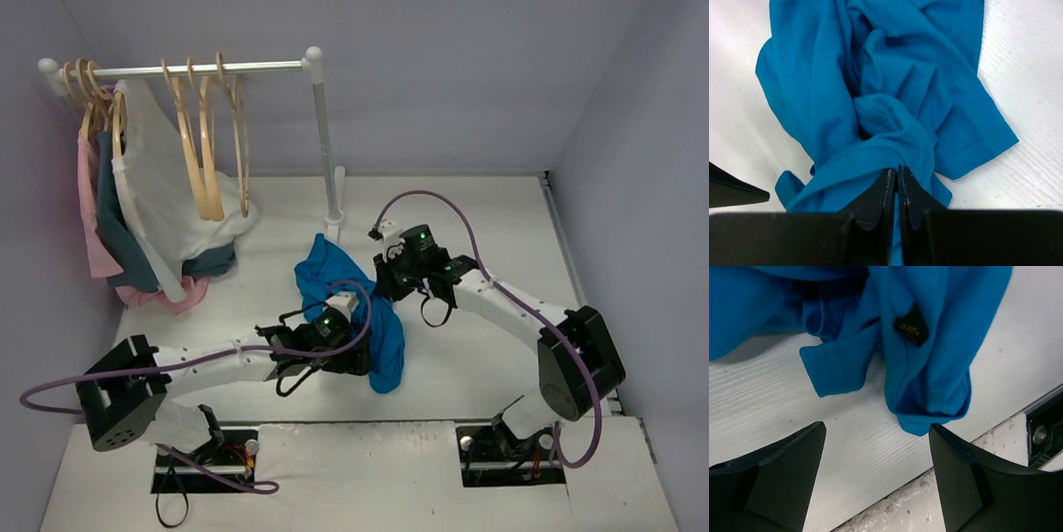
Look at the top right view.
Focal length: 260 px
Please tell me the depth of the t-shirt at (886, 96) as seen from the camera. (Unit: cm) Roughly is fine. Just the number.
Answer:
19
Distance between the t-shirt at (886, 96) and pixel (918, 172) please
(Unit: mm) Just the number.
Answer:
60
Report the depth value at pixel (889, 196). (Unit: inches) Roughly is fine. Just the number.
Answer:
4
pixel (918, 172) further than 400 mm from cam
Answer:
no
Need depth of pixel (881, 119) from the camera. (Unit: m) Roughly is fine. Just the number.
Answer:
0.19
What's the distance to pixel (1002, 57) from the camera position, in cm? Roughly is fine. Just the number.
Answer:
22
